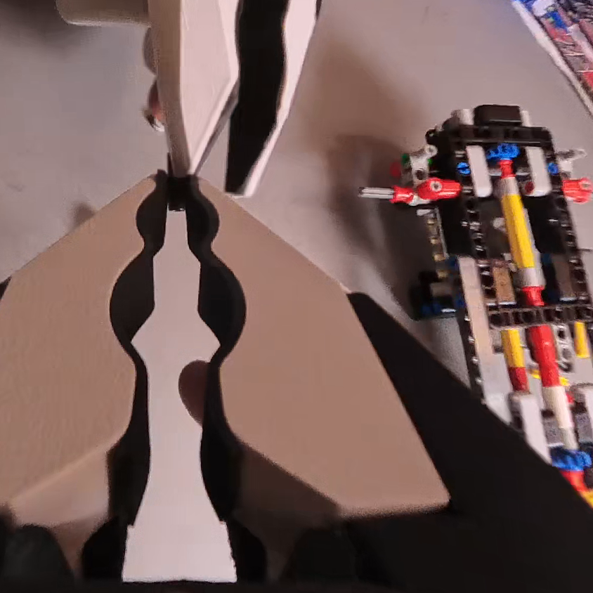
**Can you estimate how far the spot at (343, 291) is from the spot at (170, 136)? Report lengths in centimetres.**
roughly 6.5cm

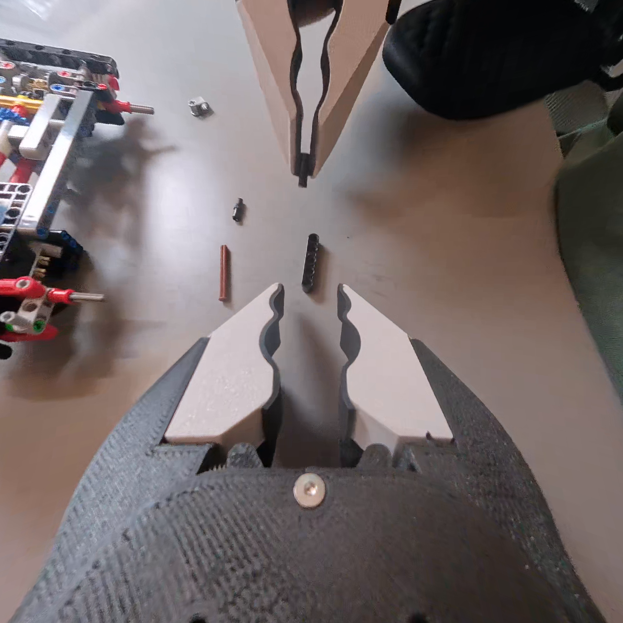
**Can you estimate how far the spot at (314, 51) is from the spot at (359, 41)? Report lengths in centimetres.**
roughly 18.5cm

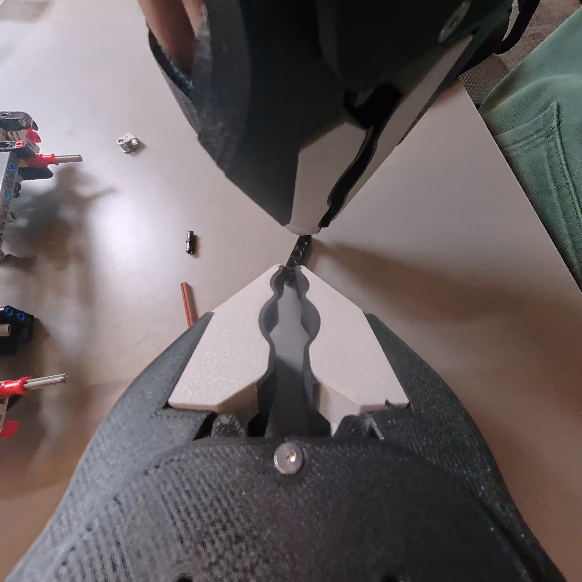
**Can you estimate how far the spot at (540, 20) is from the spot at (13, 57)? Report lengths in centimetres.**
roughly 247.1cm

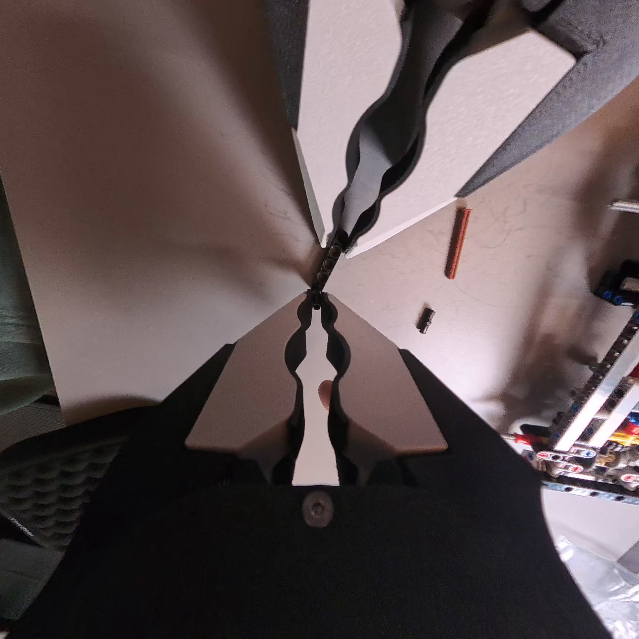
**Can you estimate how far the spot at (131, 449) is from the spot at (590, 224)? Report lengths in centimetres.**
roughly 23.9cm

